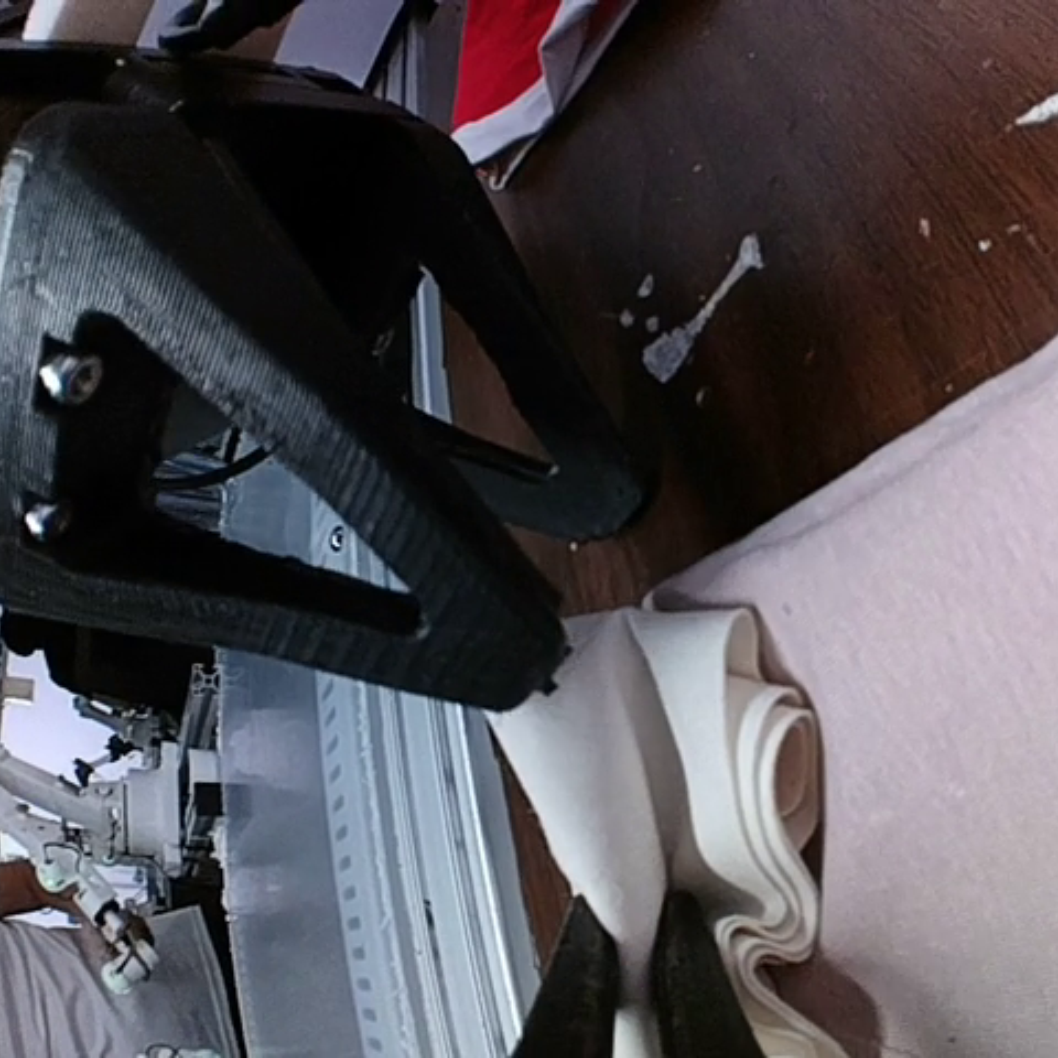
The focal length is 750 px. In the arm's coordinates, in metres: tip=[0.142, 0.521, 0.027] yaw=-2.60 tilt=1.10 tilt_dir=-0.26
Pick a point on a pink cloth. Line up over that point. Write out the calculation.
Pink cloth: pixel (1045, 618)
Where the gripper would land: (712, 910)
Gap right in the image ~ 0.054 m
Gap up in the image ~ 0.035 m
Image right, in the arm's axes = (cos(yaw), sin(yaw)) = (cos(-2.60), sin(-2.60)) = (-0.857, -0.516)
Image up, in the arm's axes = (-sin(yaw), cos(yaw)) = (0.516, -0.857)
Move = gap right * image right + gap up * image up = 0.054 * (-0.857, -0.516) + 0.035 * (0.516, -0.857) = (-0.028, -0.058) m
Goal = tip + move = (0.142, 0.521) + (-0.028, -0.058) = (0.114, 0.463) m
Distance to move = sqrt((-0.028)**2 + (-0.058)**2) = 0.064 m
Lined up to begin with (within 0.02 m)? 0.064 >= 0.02, so no
